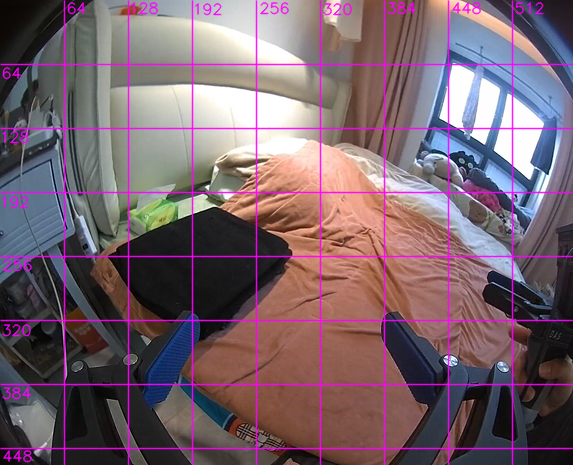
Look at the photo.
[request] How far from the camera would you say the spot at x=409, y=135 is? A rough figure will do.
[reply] 55 inches
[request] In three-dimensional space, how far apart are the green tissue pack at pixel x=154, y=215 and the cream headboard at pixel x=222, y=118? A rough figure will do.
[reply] 18 inches
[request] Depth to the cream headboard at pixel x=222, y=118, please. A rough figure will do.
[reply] 28 inches
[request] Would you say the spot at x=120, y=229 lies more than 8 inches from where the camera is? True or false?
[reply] true
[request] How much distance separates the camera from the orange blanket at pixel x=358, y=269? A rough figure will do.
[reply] 22 inches
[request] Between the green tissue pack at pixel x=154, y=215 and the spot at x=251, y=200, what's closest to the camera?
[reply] the green tissue pack at pixel x=154, y=215
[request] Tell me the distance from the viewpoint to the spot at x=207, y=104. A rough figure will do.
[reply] 24 inches
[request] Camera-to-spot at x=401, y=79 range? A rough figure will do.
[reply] 45 inches
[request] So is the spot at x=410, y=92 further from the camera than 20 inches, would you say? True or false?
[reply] true
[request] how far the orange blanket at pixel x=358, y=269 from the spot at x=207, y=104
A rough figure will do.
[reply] 28 inches
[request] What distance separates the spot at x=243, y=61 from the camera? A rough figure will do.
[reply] 25 inches
